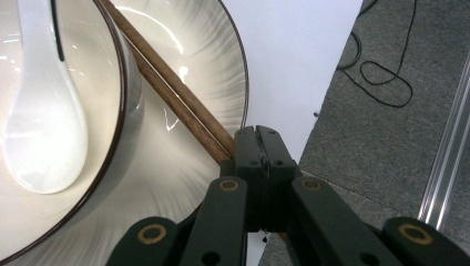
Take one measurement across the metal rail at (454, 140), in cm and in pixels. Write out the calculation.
Real size ≈ 8.6 cm
Opposite edges: (442, 137), (464, 144)
Size in the image = √((464 - 442)² + (144 - 137)²) = 23 px
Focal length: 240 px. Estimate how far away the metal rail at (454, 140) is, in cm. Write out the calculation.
Depth = focal length × real size / size in the image = 240 × 8.6 / 23 = 89.7 cm
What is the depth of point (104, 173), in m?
0.077
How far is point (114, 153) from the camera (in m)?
0.077
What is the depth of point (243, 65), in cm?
13.1
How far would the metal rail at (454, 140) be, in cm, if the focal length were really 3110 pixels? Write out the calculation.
Depth = focal length × real size / size in the image = 3110 × 8.6 / 23 = 1162.9 cm
